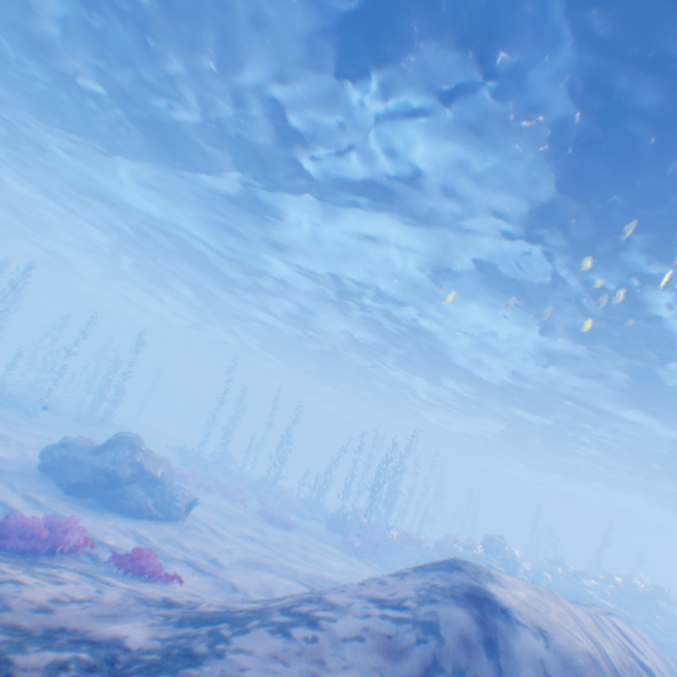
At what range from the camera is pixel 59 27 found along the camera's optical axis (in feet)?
48.7

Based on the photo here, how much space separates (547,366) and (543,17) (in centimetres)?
1767

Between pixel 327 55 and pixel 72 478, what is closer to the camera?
pixel 327 55

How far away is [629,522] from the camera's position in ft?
214

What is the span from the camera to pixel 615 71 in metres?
8.99

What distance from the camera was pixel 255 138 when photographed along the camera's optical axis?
15.8 metres

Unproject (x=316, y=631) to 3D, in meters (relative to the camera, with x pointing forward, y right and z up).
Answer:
(3.87, -0.20, -2.67)

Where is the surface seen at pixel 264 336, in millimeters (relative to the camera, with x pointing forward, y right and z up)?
(44158, -7051, -24)

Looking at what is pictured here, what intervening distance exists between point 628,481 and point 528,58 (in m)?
43.1

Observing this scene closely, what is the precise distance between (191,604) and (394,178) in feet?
42.5

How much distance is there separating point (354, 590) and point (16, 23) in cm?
1937

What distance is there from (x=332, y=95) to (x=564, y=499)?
3000 inches

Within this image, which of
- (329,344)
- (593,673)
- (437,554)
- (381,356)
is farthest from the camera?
(329,344)

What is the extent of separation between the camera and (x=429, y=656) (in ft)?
12.2

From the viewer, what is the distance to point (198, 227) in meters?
25.2

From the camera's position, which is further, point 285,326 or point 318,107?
point 285,326

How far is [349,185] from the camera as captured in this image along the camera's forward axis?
629 inches

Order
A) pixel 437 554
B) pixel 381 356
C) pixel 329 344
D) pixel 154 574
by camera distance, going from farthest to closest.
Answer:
pixel 329 344 > pixel 381 356 > pixel 437 554 > pixel 154 574

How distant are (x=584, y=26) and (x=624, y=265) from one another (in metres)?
7.60

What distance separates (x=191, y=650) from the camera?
3564mm

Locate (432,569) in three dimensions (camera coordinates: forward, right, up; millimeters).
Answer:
(5253, 1160, -2850)

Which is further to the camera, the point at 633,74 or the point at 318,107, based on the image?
the point at 318,107

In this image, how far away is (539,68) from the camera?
377 inches
